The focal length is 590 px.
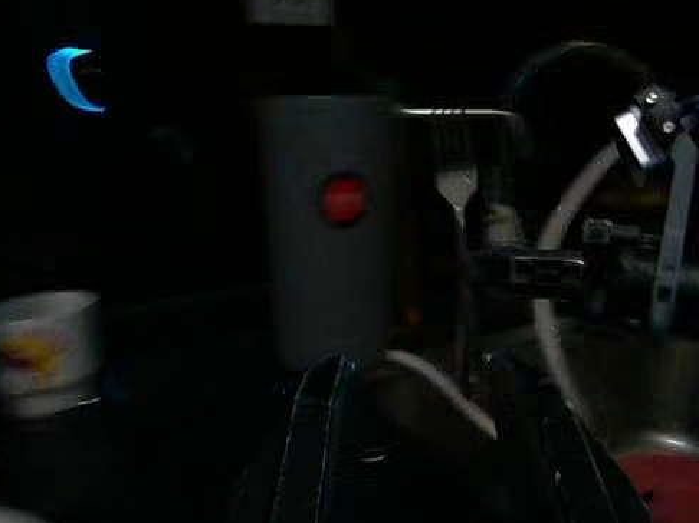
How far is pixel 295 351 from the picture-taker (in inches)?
21.32

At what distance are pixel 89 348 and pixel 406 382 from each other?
0.899ft

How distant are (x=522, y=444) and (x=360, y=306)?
44.9 centimetres

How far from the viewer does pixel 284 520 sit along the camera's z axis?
6.8 centimetres

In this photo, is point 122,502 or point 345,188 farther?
point 345,188

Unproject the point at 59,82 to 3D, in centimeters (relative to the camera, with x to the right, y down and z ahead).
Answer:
(-24.8, -15.4, 51.9)

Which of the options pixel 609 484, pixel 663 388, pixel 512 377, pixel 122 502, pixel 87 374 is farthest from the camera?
pixel 663 388

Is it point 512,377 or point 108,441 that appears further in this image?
point 108,441

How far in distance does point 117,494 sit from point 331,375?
0.34m

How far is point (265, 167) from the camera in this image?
52.0 centimetres

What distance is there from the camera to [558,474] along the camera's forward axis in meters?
0.07

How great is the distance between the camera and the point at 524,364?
96mm

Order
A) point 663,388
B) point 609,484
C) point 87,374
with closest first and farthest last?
point 609,484 → point 87,374 → point 663,388

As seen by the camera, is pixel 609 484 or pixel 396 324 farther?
pixel 396 324

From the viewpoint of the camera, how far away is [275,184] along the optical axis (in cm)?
51.2

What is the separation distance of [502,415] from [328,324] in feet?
1.43

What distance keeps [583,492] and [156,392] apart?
0.49 meters

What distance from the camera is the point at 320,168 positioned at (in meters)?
0.50

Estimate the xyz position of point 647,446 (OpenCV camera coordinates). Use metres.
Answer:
(0.377, 0.234, 0.714)

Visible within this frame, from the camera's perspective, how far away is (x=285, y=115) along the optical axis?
492 mm

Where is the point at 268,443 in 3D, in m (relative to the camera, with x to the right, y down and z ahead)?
(-0.011, 0.025, 0.082)

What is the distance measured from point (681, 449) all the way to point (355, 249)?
52.5cm

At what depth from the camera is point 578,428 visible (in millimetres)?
80
